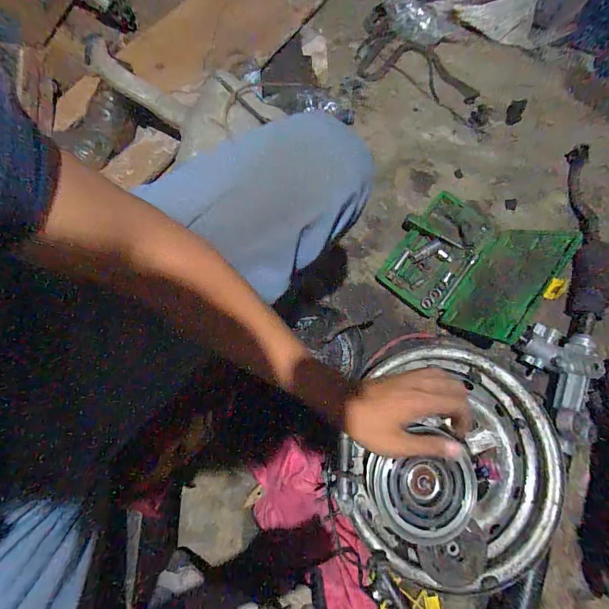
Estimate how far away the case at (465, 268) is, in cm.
74.6
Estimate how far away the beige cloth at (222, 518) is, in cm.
66.2
